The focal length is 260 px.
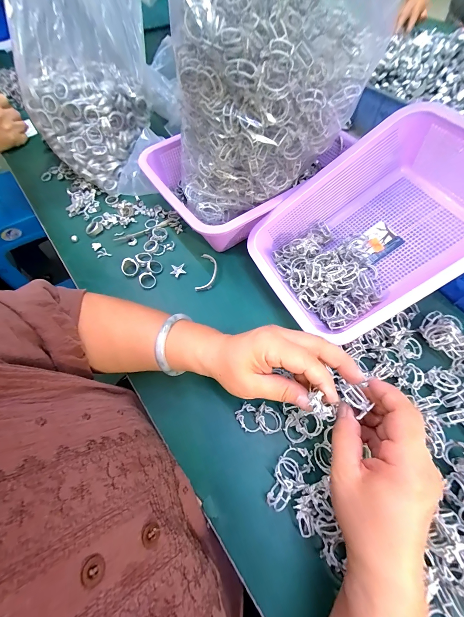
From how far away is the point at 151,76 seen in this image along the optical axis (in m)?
0.48

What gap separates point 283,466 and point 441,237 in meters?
0.33

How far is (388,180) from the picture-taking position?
0.35 metres

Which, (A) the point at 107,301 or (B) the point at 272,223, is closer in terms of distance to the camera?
(A) the point at 107,301

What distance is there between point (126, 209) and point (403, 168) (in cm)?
42.4

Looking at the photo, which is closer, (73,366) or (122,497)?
(122,497)

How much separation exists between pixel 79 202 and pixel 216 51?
344mm

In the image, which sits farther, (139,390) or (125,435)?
(139,390)

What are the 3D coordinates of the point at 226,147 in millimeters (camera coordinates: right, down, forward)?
(-7, -176, 281)

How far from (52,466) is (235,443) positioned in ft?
0.58

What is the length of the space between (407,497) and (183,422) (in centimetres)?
21.6

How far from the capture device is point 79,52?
0.39 meters

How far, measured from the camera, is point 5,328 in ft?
0.68

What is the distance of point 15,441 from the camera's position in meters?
0.16

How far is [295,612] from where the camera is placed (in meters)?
0.22

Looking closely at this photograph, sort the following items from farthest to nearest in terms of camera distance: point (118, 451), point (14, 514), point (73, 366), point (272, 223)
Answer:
point (272, 223) → point (73, 366) → point (118, 451) → point (14, 514)

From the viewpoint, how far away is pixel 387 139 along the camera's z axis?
0.32 m

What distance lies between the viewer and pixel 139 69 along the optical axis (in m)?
0.45

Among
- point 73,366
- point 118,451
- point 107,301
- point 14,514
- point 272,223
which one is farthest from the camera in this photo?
point 272,223

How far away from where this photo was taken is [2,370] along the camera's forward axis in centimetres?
17.6

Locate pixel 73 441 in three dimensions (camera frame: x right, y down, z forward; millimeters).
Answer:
(-111, 93, 179)

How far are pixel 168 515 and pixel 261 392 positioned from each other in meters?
0.12

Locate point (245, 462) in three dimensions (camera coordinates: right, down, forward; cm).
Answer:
(1.4, 16.6, 27.5)
